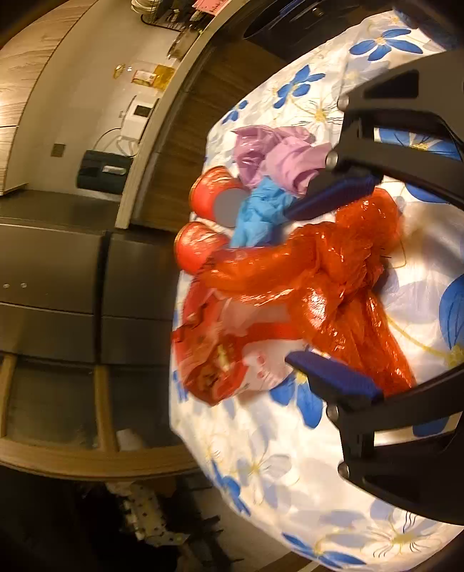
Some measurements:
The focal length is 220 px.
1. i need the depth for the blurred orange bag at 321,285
0.10 m
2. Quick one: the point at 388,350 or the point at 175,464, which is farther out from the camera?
The point at 175,464
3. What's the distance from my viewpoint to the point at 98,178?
0.86 m
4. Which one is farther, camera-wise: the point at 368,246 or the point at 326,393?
The point at 368,246
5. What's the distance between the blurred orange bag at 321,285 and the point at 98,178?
1.19 m
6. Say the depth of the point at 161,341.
1.06 m
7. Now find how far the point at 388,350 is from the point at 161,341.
1.09 m
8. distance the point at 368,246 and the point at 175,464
1.06 m
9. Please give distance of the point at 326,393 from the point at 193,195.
0.29 m
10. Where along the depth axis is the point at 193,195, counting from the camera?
0.29 m
